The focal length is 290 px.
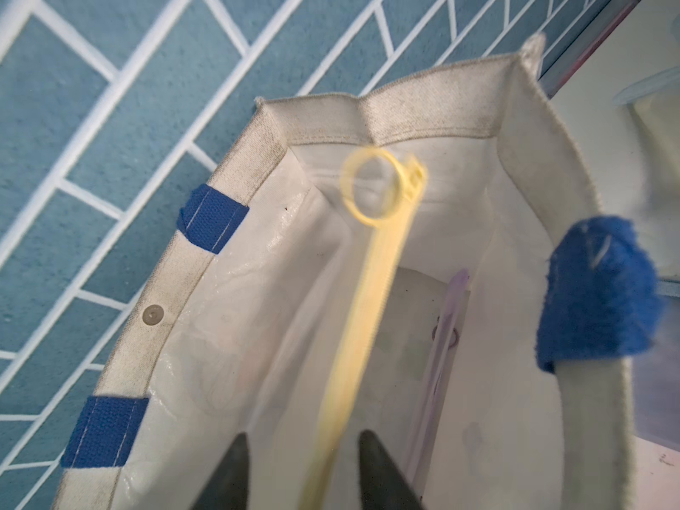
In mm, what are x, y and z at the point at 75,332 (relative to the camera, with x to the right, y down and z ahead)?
(-197, 54, 187)

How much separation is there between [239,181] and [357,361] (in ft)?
0.479

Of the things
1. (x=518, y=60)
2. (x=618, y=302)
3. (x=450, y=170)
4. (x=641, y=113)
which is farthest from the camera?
(x=641, y=113)

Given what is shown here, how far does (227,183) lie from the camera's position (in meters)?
0.177

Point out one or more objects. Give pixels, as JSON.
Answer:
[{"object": "yellow-trimmed pencil pouch", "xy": [375, 283]}]

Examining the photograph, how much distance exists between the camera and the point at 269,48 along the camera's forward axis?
0.586ft

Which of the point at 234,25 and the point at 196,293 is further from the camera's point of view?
the point at 196,293

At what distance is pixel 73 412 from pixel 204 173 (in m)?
0.235

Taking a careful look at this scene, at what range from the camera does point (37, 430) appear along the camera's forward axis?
0.206 m

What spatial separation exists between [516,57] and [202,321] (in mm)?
205

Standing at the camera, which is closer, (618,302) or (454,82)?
(618,302)

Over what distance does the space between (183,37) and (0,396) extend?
0.266 m

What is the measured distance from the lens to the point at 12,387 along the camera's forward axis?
17.8 centimetres

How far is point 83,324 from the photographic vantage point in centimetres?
18.8

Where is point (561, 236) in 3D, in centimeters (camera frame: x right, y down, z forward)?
(7.2, -0.5, 10.5)

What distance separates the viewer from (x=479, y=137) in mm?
141

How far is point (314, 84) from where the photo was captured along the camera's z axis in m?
0.208

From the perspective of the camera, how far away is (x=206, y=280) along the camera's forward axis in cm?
18.7
